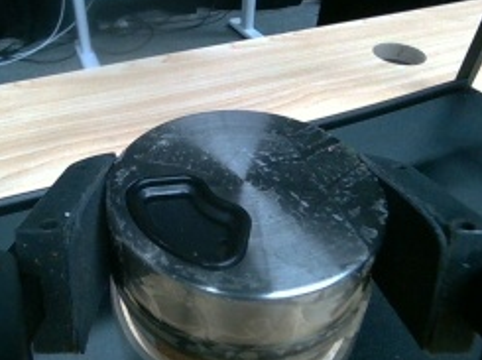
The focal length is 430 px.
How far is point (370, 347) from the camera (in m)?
0.151
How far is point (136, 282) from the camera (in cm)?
7.3
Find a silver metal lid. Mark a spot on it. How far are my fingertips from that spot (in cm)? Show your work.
Where the fingertips would meet: pixel (231, 186), depth ≈ 11.2 cm
Silver metal lid: pixel (246, 205), depth ≈ 7.8 cm
Forward = object depth - fingertip depth = 7.8 - 11.2 = -3.4 cm
Right of the fingertips ≈ 0.0 cm
Down from the fingertips ≈ 0.1 cm
Straight-line distance = sqrt(forward^2 + right^2 + down^2) = sqrt((-3.4)^2 + 0.0^2 + 0.1^2) = 3.4 cm
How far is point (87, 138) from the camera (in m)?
0.260
